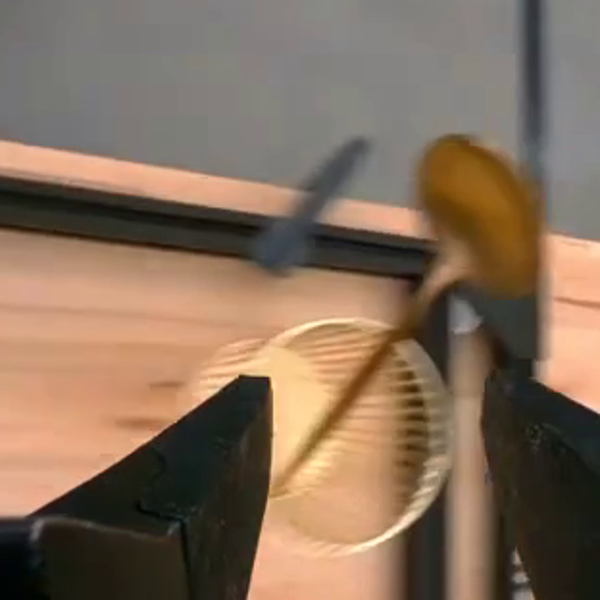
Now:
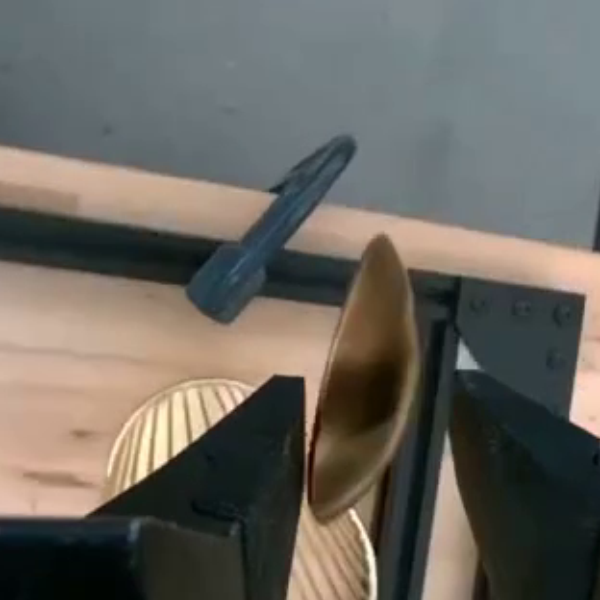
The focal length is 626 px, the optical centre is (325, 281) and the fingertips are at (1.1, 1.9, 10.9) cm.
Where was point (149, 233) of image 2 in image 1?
[205, 209]
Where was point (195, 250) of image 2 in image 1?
[247, 226]
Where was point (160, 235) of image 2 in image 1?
[215, 211]
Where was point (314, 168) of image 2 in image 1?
[343, 159]
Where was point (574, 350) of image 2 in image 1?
[539, 309]
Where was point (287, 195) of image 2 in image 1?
[325, 182]
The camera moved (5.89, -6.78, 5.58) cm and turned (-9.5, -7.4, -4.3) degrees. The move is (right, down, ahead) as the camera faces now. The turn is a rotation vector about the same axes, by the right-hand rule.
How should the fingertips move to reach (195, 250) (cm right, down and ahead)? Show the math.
Match in image 1: (247, 226)
Lens distortion: small
Without the rotation = (247, 226) rotated by (9.5, 7.4, 4.3) degrees = (336, 117)
Parallax in x = 336 - 195 = 141 px
Pixels from centre = 336 - 325 = 11 px
Depth = (focal length * move right - pixels from centre * move ahead) / parallax = (626 * 5.89 - 11 * 5.58) / 141 = (3687.14 - 61.38) / 141 = 3625.76 / 141 = 25.7 cm
Right of the camera = (x - centre x) * depth / focal length = (195 - 325) * 25.7 / 626 = -5.3 cm
Down from the camera = (y - centre y) * depth / focal length = (250 - 281) * 25.7 / 626 = -1.3 cm
Offset = (right, down, depth) - fingertips = (-5.3, -1.3, 25.7) - (1.1, 1.9, 10.9) = (-6.4, -3.2, 14.8) cm
Between the fingers? no
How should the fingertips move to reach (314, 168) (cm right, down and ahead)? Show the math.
Match in image 1: (343, 159)
Lens distortion: small
Without the rotation = (343, 159) rotated by (9.5, 7.4, 4.3) degrees = (441, 49)
Parallax in x = 441 - 314 = 127 px
Pixels from centre = 441 - 325 = 116 px
Depth = (focal length * move right - pixels from centre * move ahead) / parallax = (626 * 5.89 - 116 * 5.58) / 127 = (3687.14 - 647.28) / 127 = 3039.86 / 127 = 23.9 cm
Right of the camera = (x - centre x) * depth / focal length = (314 - 325) * 23.9 / 626 = -0.4 cm
Down from the camera = (y - centre y) * depth / focal length = (168 - 281) * 23.9 / 626 = -4.3 cm
Offset = (right, down, depth) - fingertips = (-0.4, -4.3, 23.9) - (1.1, 1.9, 10.9) = (-1.5, -6.2, 13.0) cm
Between the fingers? no
